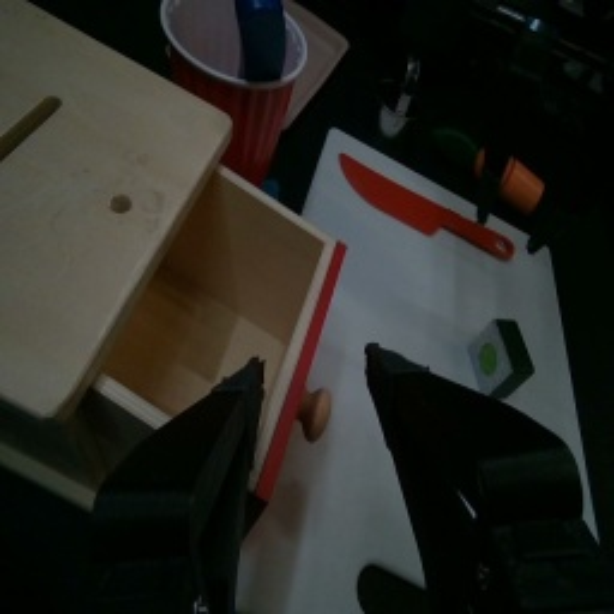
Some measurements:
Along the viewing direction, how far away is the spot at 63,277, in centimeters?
approximately 13 cm

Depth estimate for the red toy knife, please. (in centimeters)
approximately 36 cm

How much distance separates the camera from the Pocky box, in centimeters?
I don't see any Pocky box in this image.

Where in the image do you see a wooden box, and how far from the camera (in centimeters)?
109,229, 14 cm

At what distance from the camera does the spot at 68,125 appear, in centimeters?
approximately 16 cm

